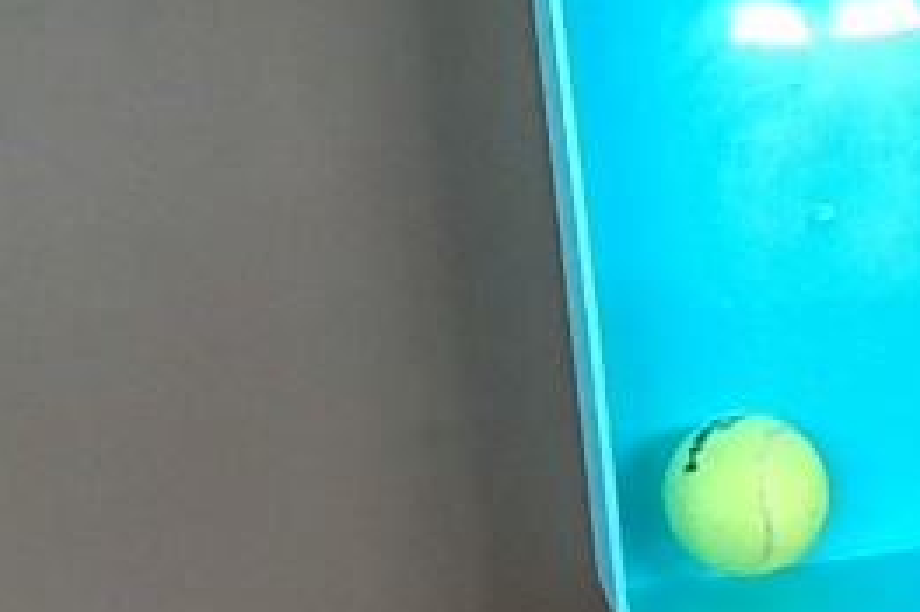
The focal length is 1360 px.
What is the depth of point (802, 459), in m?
0.538
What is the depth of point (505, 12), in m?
0.559
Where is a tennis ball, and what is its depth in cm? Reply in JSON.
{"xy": [743, 491], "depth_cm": 53.2}
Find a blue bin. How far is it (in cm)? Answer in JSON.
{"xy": [890, 1], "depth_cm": 56.6}
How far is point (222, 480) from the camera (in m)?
0.585
